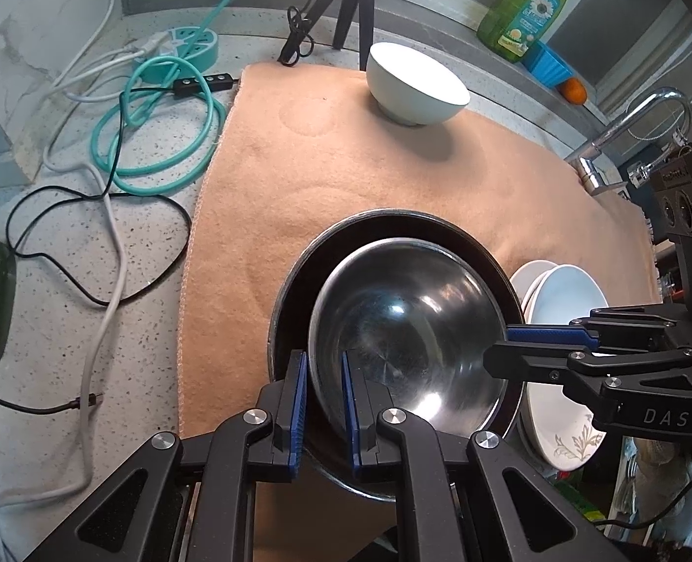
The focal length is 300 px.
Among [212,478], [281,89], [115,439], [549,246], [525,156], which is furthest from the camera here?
[525,156]

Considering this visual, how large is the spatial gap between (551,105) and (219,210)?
2.179 ft

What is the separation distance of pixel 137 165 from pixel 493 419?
0.346 metres

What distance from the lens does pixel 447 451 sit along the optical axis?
2.75 inches

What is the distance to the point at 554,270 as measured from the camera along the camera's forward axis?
8.33 inches

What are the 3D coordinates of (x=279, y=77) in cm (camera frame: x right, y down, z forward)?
(-6.6, -21.4, 25.8)

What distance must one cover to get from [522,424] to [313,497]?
6.04 inches

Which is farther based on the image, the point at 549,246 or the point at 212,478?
the point at 549,246

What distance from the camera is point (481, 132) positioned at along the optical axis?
33.2 centimetres

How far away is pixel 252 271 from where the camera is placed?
0.192 meters

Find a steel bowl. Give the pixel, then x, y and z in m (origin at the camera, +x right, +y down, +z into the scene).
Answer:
(409, 332), at (0.036, 0.029, 0.166)

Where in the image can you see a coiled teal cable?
(154,135)

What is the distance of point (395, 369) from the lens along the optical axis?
15.8 centimetres

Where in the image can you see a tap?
(626, 126)

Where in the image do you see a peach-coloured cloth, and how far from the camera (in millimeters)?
[356,161], 248 millimeters

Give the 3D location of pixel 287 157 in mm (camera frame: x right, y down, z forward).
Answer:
(-47, -101, 227)

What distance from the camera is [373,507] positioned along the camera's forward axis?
0.169m

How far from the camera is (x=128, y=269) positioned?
0.192m

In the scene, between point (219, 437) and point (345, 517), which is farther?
point (345, 517)

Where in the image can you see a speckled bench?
(61, 259)

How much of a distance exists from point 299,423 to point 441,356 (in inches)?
4.43

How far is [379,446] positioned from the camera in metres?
0.073

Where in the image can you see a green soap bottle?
(522, 8)
